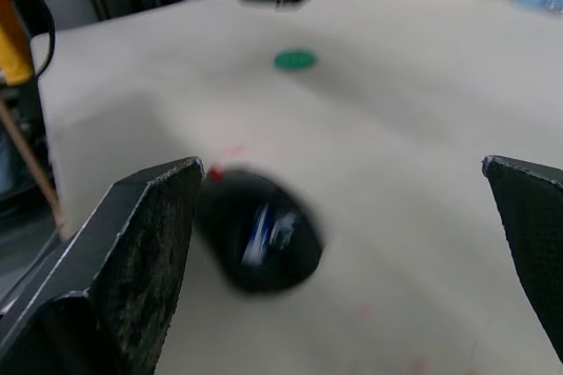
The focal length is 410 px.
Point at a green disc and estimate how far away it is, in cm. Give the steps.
Position in the image: (295, 59)
Edges: (274, 60), (317, 60)
Apparent size = 317 - 274 = 43 px
True size ≈ 5.0 cm
Depth = focal length · true size / apparent size = 410 · 5.0 / 43 = 47.7 cm
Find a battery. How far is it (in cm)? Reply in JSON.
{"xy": [268, 234], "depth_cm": 23.1}
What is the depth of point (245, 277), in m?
0.219
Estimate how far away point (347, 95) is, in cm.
39.1
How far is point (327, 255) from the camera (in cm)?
23.9
